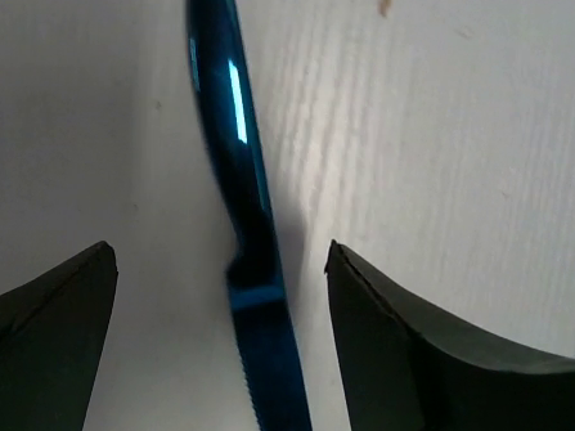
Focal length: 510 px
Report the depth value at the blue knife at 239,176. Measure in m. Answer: 0.162 meters from the camera.
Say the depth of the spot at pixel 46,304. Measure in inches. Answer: I'd estimate 3.6 inches.
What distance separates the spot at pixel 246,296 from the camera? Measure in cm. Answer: The depth is 17.2 centimeters.
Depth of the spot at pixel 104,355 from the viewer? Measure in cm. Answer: Somewhere near 17.0 centimeters.
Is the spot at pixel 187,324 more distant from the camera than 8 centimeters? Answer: yes
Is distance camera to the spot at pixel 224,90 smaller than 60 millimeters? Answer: no
